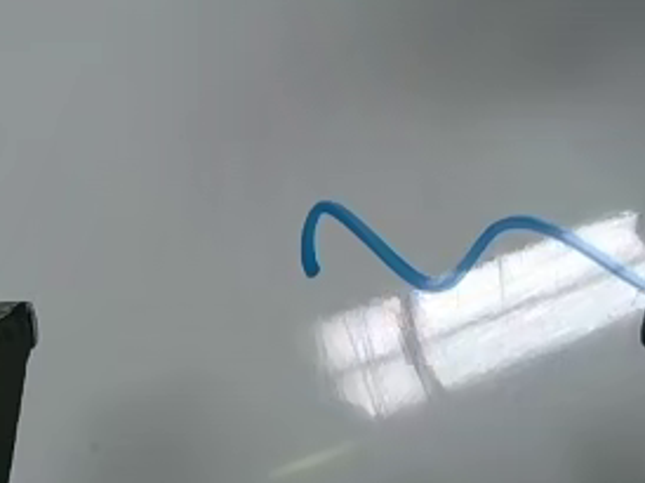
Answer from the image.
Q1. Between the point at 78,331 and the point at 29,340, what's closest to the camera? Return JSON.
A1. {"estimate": "point at 29,340"}

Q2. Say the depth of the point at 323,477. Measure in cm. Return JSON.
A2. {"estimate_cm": 14.5}

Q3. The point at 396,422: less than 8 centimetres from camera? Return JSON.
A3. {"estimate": false}

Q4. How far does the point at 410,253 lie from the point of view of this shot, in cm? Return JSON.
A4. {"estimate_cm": 16.3}

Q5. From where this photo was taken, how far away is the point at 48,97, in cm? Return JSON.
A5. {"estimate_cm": 16.1}

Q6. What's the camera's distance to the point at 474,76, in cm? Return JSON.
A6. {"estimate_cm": 18.0}

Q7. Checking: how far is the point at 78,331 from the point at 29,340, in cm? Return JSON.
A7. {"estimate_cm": 4.3}

